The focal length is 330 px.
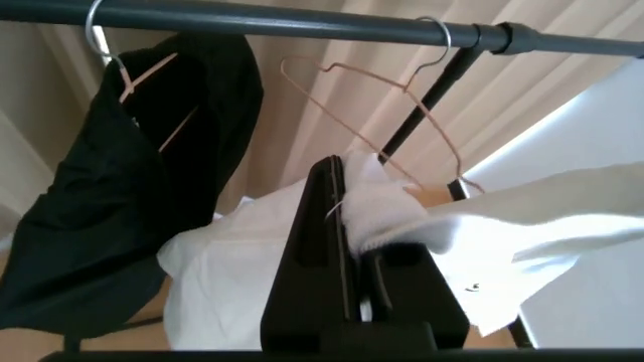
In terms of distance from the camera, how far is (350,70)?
789 mm

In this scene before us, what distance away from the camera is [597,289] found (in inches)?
42.58

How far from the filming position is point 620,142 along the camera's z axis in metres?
1.047

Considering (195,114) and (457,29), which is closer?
(457,29)

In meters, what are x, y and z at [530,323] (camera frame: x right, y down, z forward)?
(0.838, 0.583, 1.300)

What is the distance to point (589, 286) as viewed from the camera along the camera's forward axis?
1.107 m

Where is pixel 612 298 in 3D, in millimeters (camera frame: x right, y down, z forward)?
(928, 386, 1040)

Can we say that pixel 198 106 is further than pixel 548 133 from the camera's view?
No

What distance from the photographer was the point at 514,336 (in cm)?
136.6

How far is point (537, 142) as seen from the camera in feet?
4.191

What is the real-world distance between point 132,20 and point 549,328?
1.564m

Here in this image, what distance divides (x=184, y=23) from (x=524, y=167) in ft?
4.784

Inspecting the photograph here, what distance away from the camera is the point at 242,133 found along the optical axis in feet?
1.967

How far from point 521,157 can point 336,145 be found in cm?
82.2

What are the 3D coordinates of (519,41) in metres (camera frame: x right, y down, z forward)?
(0.225, -0.154, 0.371)

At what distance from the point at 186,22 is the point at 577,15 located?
0.819 meters

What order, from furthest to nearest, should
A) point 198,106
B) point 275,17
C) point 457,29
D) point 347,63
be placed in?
point 347,63 > point 198,106 > point 457,29 > point 275,17

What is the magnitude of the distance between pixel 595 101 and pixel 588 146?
6.02 inches

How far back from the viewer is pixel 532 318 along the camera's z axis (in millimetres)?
1298

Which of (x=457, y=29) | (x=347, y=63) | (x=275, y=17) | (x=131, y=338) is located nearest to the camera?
(x=275, y=17)

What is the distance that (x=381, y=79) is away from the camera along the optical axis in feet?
2.713

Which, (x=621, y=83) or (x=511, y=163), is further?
(x=511, y=163)

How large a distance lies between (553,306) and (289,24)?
1441 millimetres
